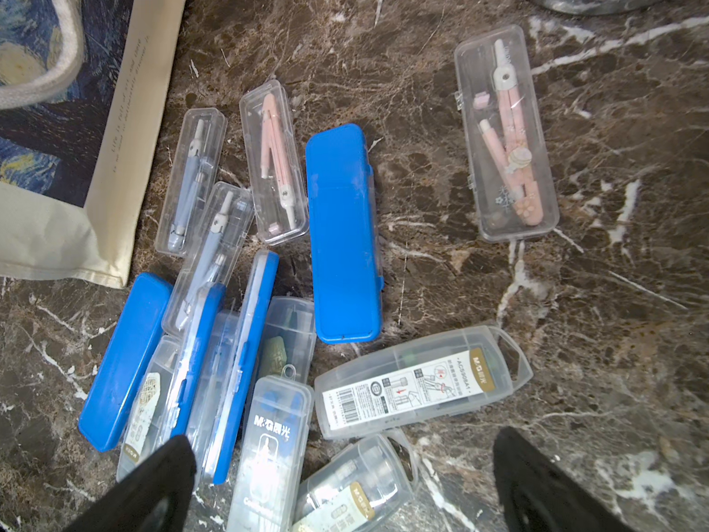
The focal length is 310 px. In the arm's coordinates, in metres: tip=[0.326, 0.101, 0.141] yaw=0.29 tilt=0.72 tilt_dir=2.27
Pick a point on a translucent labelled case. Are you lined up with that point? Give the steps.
Translucent labelled case: at (512, 182)
Where the gripper would land if lowered straight down: (401, 390)
Offset right in the image ~ 0.075 m
Offset up in the image ~ 0.125 m
Image right, in the arm's axes = (cos(yaw), sin(yaw)) = (cos(0.29), sin(0.29)) = (0.958, 0.286)
Image up, in the arm's axes = (-sin(yaw), cos(yaw)) = (-0.286, 0.958)
Move = offset right * image right + offset up * image up = 0.075 * (0.958, 0.286) + 0.125 * (-0.286, 0.958) = (0.036, 0.141) m
Target = tip + move = (0.326, 0.101) + (0.036, 0.141) = (0.362, 0.242) m
Length of the move = sqrt(0.036**2 + 0.141**2) = 0.146 m
Lined up (within 0.02 m)? 0.146 >= 0.02, so no
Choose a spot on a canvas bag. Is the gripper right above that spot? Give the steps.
Canvas bag: at (36, 121)
Where the gripper would land if lowered straight down: (401, 390)
Offset right in the image ~ -0.258 m
Offset up in the image ~ 0.180 m
Image right, in the arm's axes = (cos(yaw), sin(yaw)) = (cos(0.29), sin(0.29)) = (0.958, 0.286)
Image up, in the arm's axes = (-sin(yaw), cos(yaw)) = (-0.286, 0.958)
Move = offset right * image right + offset up * image up = -0.258 * (0.958, 0.286) + 0.180 * (-0.286, 0.958) = (-0.299, 0.099) m
Target = tip + move = (0.326, 0.101) + (-0.299, 0.099) = (0.027, 0.200) m
Length of the move = sqrt((-0.299)**2 + 0.099**2) = 0.315 m
Lined up (within 0.02 m)? 0.315 >= 0.02, so no
